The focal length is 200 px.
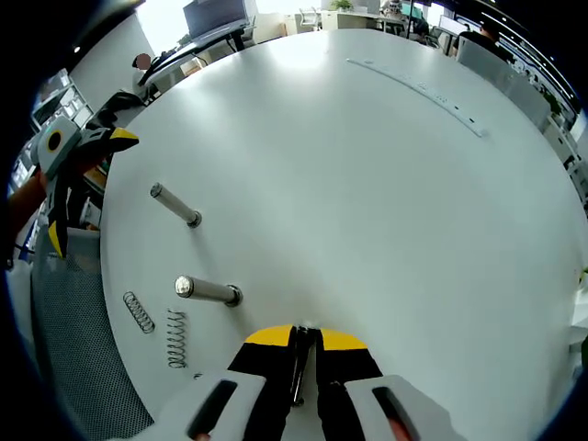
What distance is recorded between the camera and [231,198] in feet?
0.549

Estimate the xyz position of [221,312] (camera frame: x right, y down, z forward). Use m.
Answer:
(-0.062, 0.060, 0.132)

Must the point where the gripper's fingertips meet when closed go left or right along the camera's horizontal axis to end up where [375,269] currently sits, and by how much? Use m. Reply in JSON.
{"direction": "right", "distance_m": 0.047}

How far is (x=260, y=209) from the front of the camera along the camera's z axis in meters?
0.159

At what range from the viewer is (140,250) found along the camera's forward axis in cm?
16.4

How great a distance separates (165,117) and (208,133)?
0.686 feet

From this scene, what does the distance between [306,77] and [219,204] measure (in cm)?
25.7

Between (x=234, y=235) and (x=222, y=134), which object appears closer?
(x=234, y=235)

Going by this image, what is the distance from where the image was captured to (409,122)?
0.594 ft

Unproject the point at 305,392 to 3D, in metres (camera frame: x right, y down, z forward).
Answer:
(0.002, 0.109, 0.102)

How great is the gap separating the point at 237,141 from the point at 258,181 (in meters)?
0.073

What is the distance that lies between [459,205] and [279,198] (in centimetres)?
16.7

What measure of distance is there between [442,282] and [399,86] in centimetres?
29.4

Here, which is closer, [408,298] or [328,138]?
[408,298]

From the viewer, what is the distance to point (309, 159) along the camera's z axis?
0.172 meters

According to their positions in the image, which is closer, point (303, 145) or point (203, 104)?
point (303, 145)

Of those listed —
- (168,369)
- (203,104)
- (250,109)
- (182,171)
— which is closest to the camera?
(168,369)

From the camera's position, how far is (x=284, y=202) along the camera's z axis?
0.158 meters

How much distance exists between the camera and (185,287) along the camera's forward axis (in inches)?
3.20

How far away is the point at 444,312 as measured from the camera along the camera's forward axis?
4.33 inches

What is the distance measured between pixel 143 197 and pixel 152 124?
0.254 meters

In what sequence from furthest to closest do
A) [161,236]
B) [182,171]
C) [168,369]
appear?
1. [182,171]
2. [161,236]
3. [168,369]

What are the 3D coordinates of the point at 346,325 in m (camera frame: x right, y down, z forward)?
(0.029, 0.061, 0.119)

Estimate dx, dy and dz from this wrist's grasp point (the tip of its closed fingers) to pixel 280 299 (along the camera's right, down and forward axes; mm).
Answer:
(-20, -17, 6)

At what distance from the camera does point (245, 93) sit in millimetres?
247

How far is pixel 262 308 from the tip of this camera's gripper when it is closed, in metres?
0.035

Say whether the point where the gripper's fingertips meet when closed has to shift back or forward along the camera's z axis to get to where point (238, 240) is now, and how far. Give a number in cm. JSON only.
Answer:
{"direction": "forward", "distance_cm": 2.6}
